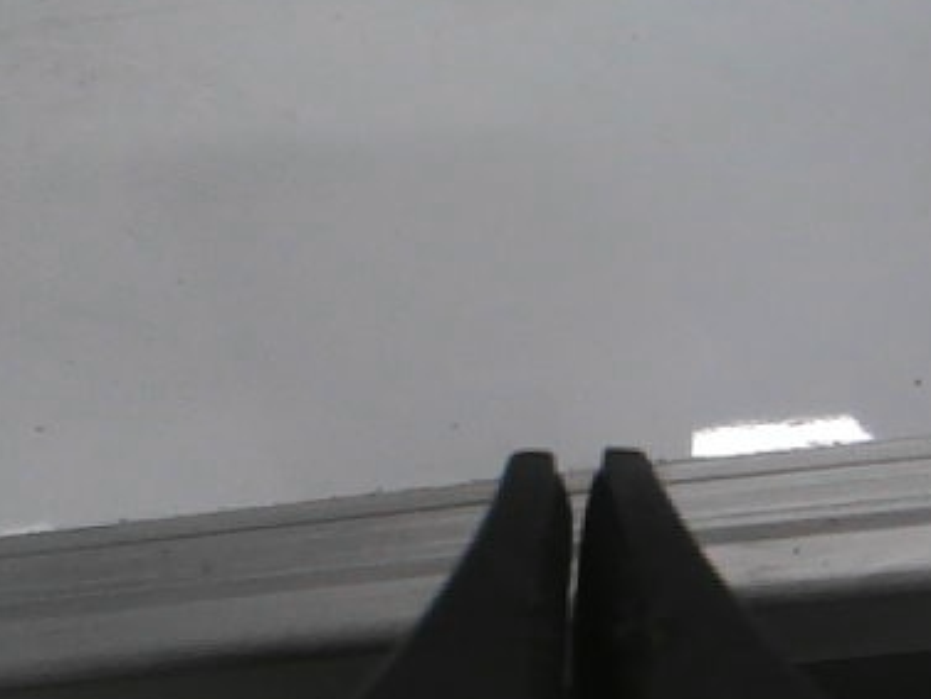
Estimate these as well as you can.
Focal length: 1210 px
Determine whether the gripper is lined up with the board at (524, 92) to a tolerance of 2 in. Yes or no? yes
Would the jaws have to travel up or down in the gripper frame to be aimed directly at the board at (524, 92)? up
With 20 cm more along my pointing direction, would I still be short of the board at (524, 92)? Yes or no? no
